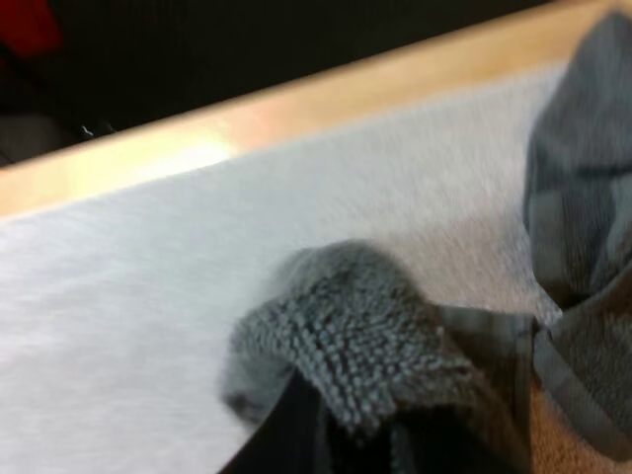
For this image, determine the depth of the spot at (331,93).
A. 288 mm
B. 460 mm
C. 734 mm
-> B.
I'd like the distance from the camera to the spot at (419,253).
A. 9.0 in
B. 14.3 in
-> B.
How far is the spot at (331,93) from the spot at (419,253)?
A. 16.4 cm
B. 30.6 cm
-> A.
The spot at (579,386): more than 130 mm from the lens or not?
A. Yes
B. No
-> A.
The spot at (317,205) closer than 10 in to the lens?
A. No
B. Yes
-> A.
